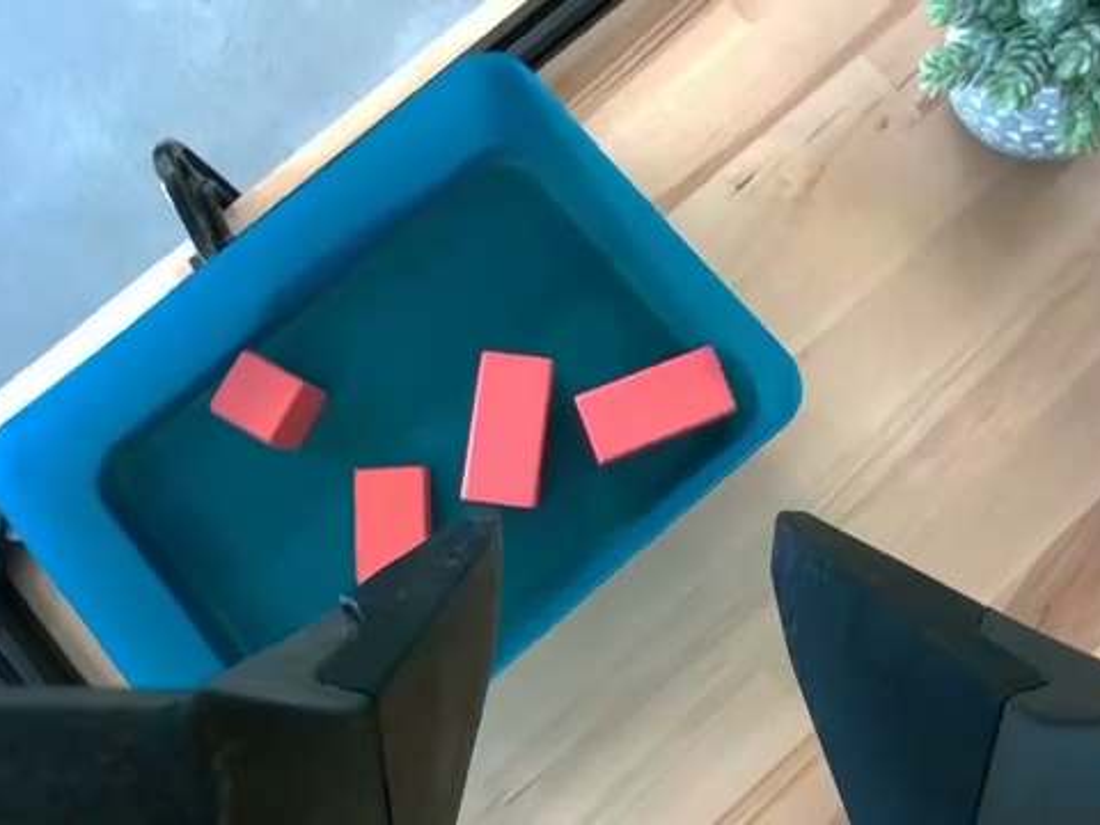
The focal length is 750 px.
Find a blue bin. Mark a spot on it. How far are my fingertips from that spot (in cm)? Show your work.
Where the fingertips would meet: at (651, 549), depth: about 11.0 cm
Blue bin: at (601, 253), depth: about 34.1 cm
Forward = object depth - fingertip depth = 34.1 - 11.0 = 23.1 cm
Right of the fingertips: about -0.1 cm
Down from the fingertips: about -9.5 cm
Distance = sqrt(forward^2 + right^2 + down^2) = sqrt(23.1^2 + (-0.1)^2 + (-9.5)^2) = 25.0 cm
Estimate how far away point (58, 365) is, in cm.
33.8
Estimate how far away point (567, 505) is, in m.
0.33
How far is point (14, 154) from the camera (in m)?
1.25
